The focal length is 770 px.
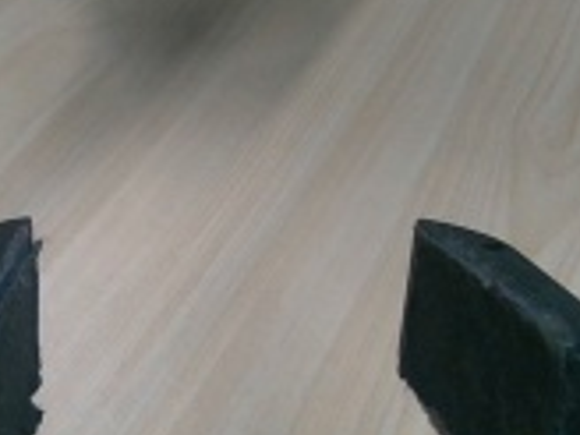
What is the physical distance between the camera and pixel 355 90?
0.938 feet

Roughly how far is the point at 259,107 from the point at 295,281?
76 millimetres

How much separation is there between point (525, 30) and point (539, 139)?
6.5 cm

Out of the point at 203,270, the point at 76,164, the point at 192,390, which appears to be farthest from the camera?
the point at 76,164

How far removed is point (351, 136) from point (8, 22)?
14.3 centimetres

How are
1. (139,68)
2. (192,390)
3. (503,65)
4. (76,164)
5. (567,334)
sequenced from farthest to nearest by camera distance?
(503,65) > (139,68) > (76,164) > (192,390) > (567,334)

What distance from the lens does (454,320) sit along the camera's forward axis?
0.096 meters

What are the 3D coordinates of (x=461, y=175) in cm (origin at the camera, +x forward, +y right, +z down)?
(26.2, 5.4, -1.4)

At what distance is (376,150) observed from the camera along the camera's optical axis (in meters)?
0.265

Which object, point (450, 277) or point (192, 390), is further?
point (192, 390)

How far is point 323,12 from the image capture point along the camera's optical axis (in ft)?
1.041

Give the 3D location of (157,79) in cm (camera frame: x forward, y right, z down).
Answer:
(27.7, -4.9, -5.1)

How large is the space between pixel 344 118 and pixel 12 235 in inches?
7.58

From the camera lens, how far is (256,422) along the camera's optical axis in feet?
0.633

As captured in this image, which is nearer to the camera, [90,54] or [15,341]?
[15,341]

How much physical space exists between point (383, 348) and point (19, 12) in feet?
0.650

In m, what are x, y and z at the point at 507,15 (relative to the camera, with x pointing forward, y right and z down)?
(0.328, 0.085, -0.081)

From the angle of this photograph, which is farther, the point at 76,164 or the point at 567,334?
the point at 76,164

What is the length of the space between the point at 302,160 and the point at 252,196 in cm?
2.4

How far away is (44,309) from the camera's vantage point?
0.206 meters

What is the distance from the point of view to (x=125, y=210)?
23.4 centimetres

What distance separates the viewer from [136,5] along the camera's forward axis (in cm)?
30.8

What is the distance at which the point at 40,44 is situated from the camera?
28.5 cm
